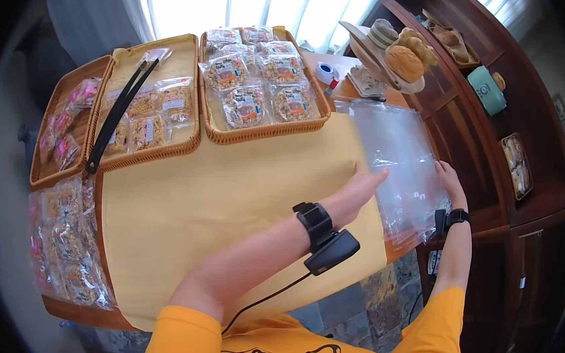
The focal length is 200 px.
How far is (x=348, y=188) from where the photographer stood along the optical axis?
26.8cm

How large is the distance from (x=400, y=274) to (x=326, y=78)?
1406 millimetres

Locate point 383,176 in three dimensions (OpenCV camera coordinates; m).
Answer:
(0.157, 0.000, 0.290)

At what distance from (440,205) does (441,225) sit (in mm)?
113

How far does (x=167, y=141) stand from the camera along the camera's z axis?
312 mm

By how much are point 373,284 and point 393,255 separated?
3.120 feet

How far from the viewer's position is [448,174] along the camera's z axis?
391mm

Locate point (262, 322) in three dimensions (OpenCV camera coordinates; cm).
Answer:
(-4.4, 30.0, 33.6)

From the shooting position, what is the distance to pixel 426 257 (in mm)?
1042

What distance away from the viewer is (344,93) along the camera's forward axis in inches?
19.91

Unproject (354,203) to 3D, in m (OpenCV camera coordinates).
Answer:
(0.099, 0.038, 0.267)

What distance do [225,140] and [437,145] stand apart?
151.9cm

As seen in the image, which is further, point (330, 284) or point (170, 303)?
point (330, 284)

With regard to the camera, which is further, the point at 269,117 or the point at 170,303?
the point at 269,117

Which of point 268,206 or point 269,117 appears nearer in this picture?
point 268,206

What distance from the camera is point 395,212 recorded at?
0.391 m

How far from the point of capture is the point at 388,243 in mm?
366

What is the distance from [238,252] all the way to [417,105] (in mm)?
1677

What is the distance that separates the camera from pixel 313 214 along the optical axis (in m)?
0.248

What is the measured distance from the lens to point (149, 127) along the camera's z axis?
0.293m

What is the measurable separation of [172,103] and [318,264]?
0.367 m
